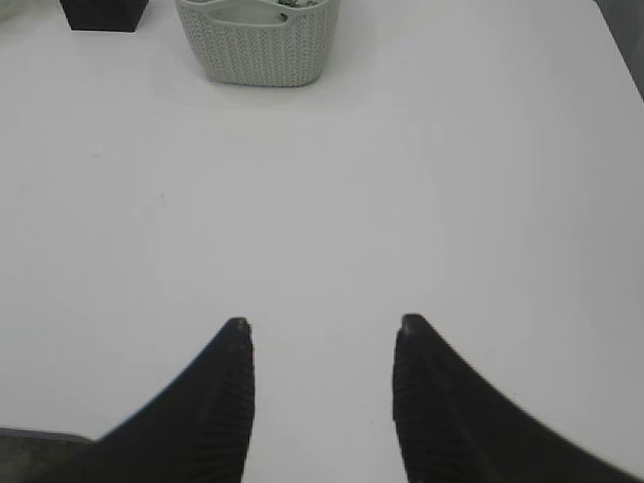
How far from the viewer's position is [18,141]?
1.556ft

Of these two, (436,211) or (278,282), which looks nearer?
(278,282)

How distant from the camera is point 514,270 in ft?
1.31

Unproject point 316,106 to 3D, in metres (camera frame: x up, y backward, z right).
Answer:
(0.133, -0.508, -0.005)

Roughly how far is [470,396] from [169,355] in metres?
0.31

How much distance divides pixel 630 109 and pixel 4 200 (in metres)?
0.58

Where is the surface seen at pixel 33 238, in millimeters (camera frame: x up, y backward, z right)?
(3, -412, -225)

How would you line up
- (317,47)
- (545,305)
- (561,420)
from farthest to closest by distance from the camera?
(317,47), (545,305), (561,420)

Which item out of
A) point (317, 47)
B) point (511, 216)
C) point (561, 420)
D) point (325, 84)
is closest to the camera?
point (561, 420)

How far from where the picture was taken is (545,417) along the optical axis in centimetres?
33.5

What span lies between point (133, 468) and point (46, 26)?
64.9 cm

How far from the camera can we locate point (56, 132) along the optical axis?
1.579 ft

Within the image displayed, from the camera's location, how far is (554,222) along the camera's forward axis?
42.5cm

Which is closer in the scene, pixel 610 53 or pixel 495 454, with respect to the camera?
pixel 495 454

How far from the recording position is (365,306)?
0.38 meters

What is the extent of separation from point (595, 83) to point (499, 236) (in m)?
0.24

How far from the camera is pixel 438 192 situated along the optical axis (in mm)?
444

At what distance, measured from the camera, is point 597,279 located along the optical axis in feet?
1.29

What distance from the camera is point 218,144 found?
475 mm

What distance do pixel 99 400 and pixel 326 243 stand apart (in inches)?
7.50

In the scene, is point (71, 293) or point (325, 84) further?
point (325, 84)

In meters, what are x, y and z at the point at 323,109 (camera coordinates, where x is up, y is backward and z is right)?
(0.129, -0.505, 0.001)

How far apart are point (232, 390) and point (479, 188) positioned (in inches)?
15.32
